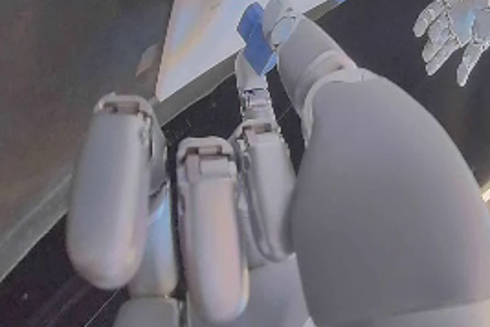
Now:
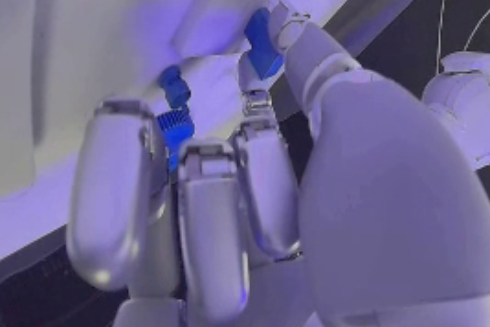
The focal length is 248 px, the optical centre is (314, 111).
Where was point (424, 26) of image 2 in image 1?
out of view
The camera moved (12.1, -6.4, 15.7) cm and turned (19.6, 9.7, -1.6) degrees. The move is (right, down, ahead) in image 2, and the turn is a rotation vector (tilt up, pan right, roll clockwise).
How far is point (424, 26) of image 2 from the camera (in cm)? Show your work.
Match in image 1: out of view, so can't triangulate
Estimated depth ≈ 62.5 cm
